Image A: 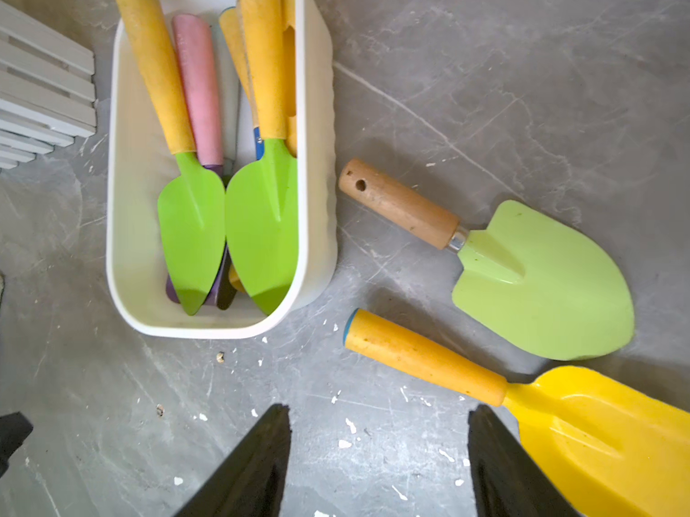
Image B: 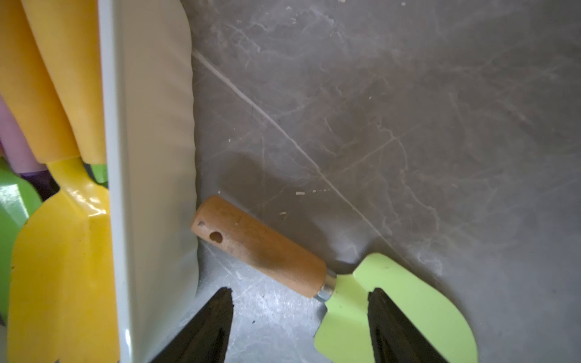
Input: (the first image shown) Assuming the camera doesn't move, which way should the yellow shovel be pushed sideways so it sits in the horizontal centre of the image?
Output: left
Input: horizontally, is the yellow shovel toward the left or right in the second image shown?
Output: left
